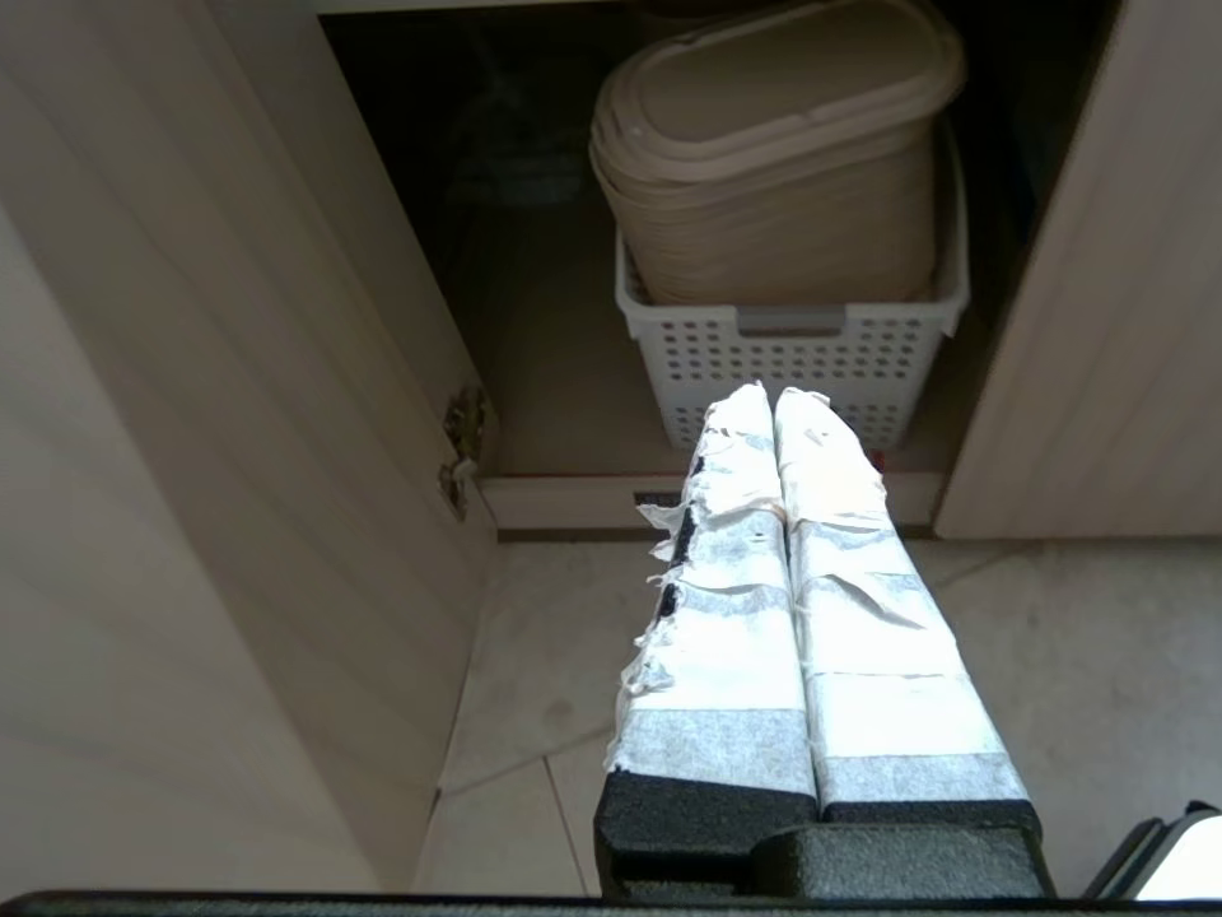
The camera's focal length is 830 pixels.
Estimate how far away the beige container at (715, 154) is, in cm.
55.9
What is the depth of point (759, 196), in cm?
54.1
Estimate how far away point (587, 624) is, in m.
0.760
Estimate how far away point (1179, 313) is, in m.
0.488
